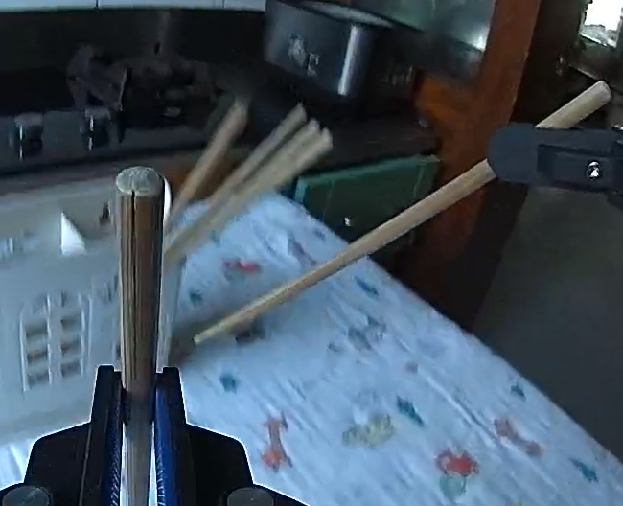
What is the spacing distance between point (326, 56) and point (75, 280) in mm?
885

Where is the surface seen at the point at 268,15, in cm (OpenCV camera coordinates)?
(-6.8, -47.4, 112.6)

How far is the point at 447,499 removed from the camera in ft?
1.284

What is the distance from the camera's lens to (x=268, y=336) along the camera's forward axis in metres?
0.500

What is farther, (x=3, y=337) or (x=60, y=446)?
(x=3, y=337)

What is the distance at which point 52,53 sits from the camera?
1047mm

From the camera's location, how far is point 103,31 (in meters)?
1.105

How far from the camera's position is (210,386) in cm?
42.9

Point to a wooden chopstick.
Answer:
(139, 288)

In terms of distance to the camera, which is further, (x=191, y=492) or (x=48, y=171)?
(x=48, y=171)

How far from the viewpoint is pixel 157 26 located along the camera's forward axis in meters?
1.192

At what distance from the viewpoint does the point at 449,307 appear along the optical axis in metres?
1.373

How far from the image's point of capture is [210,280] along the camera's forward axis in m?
0.547

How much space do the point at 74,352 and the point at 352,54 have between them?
2.872ft

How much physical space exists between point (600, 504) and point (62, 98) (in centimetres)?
95.8

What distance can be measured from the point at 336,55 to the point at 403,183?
0.896ft

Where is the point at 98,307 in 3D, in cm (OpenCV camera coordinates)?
(-12.3, 3.2, 32.7)

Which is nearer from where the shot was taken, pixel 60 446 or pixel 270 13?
pixel 60 446
